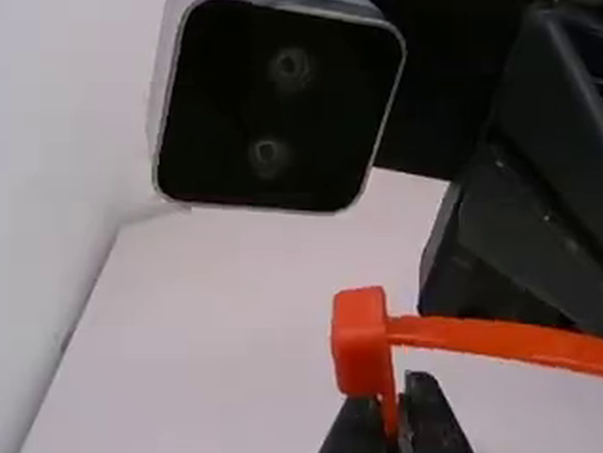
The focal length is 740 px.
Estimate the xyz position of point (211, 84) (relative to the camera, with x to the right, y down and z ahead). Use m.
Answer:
(-0.015, -0.025, 0.129)

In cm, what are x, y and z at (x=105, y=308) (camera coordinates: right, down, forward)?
(-22.1, 9.1, 88.8)

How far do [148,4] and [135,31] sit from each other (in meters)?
0.039

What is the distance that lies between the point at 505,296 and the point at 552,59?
0.056 meters

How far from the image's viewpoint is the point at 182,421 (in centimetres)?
67.1

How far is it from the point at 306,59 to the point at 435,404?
2.71 inches

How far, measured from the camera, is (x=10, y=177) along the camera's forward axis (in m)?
0.843

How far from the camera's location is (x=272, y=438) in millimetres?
614

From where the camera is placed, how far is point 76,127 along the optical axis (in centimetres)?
99.5

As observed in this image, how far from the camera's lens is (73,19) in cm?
92.5

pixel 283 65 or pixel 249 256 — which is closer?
pixel 283 65

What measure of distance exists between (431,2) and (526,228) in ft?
0.175

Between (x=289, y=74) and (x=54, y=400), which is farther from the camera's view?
(x=54, y=400)

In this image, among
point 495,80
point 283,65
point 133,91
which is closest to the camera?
point 283,65

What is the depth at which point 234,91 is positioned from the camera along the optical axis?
5.12 inches

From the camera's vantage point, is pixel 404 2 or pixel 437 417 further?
pixel 404 2

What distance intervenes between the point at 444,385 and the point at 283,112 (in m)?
0.501

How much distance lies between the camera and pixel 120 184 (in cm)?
103.6

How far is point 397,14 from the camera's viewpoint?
5.64 inches

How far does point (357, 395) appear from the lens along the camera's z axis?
0.086 meters

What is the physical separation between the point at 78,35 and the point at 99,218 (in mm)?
245

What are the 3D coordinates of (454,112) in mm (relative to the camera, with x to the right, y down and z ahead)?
(32, -24, 154)

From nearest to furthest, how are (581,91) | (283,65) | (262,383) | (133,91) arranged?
(581,91) → (283,65) → (262,383) → (133,91)
